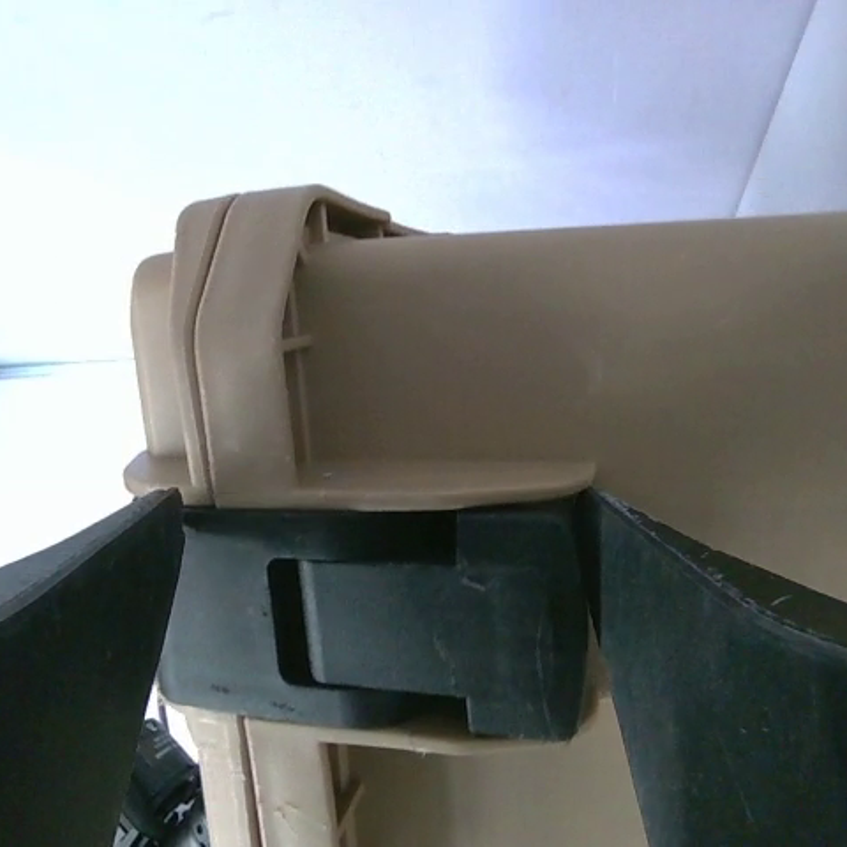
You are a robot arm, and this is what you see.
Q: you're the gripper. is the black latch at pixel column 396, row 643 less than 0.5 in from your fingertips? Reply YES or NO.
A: NO.
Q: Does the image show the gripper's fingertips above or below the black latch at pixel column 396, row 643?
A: Above.
